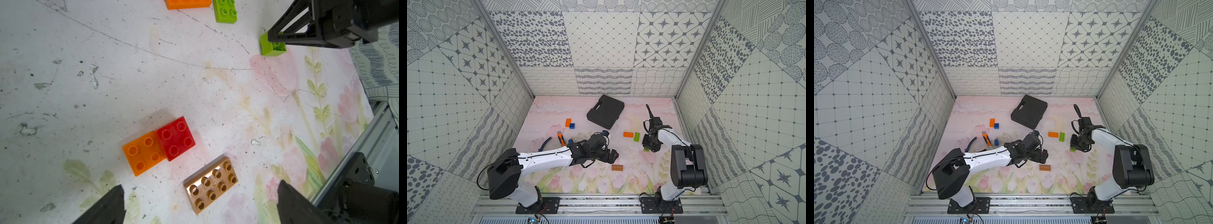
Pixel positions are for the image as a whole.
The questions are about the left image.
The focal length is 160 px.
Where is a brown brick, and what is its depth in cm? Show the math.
Pixel: (213, 179)
Endpoints: (188, 199), (233, 169)
Apparent size = sqrt((233 - 188)**2 + (199 - 169)**2) = 54 px
Actual size ~ 6.4 cm
Depth = focal length * actual size / apparent size = 160 * 6.4 / 54 = 19.0 cm
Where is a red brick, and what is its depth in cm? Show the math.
Pixel: (175, 138)
Endpoints: (169, 123), (182, 153)
Apparent size = sqrt((182 - 169)**2 + (153 - 123)**2) = 33 px
Actual size ~ 3.2 cm
Depth = focal length * actual size / apparent size = 160 * 3.2 / 33 = 15.5 cm
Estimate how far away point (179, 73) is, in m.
0.201
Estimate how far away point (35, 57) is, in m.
0.145
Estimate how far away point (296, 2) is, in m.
0.198
